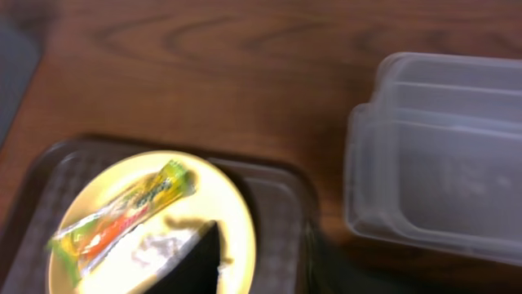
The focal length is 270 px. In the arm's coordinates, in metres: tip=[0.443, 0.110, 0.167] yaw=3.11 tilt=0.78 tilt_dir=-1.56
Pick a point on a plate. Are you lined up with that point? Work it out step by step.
Plate: pixel (220, 196)
Spot straight below the gripper: (267, 242)
Gap right in the image ≈ -0.045 m
Gap up in the image ≈ 0.043 m
Image right, in the arm's axes = (cos(yaw), sin(yaw)) = (cos(3.11), sin(3.11)) = (-1.000, 0.032)
Image up, in the arm's axes = (-sin(yaw), cos(yaw)) = (-0.032, -1.000)
Move = gap right * image right + gap up * image up = -0.045 * (-1.000, 0.032) + 0.043 * (-0.032, -1.000) = (0.044, -0.044) m
New position = tip + move = (0.443, 0.110) + (0.044, -0.044) = (0.487, 0.066) m
Length of the move = sqrt(0.044^2 + (-0.044)^2) = 0.062 m
Lined up (within 0.02 m)? 0.062 >= 0.02, so no
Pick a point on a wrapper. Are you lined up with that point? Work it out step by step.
Wrapper: pixel (122, 216)
Spot straight below the gripper: (267, 242)
Gap right in the image ≈ -0.141 m
Gap up in the image ≈ 0.023 m
Image right, in the arm's axes = (cos(yaw), sin(yaw)) = (cos(3.11), sin(3.11)) = (-1.000, 0.032)
Image up, in the arm's axes = (-sin(yaw), cos(yaw)) = (-0.032, -1.000)
Move = gap right * image right + gap up * image up = -0.141 * (-1.000, 0.032) + 0.023 * (-0.032, -1.000) = (0.140, -0.028) m
New position = tip + move = (0.443, 0.110) + (0.140, -0.028) = (0.583, 0.082) m
Length of the move = sqrt(0.140^2 + (-0.028)^2) = 0.143 m
Lined up (within 0.02 m)? 0.143 >= 0.02, so no
